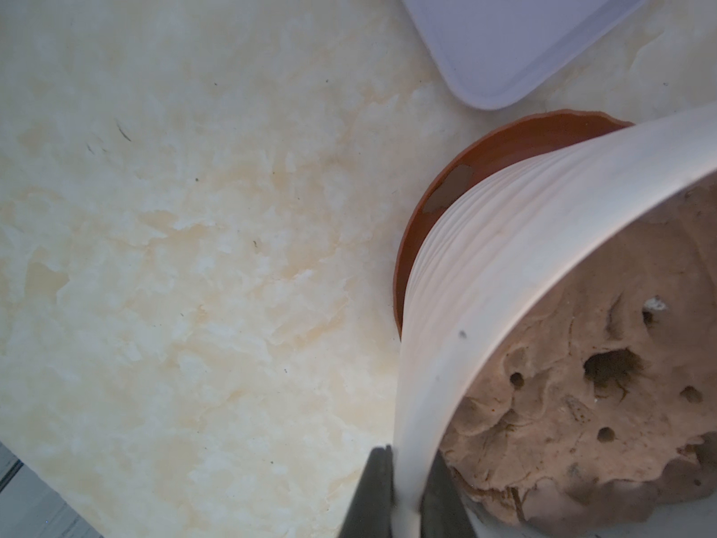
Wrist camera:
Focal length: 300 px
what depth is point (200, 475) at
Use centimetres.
30.2 cm

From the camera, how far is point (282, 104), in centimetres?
20.3 cm

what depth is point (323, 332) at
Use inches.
9.6 in

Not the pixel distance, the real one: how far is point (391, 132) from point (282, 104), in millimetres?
72 mm

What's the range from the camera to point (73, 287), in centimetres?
25.8 cm

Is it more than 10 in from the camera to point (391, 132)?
no

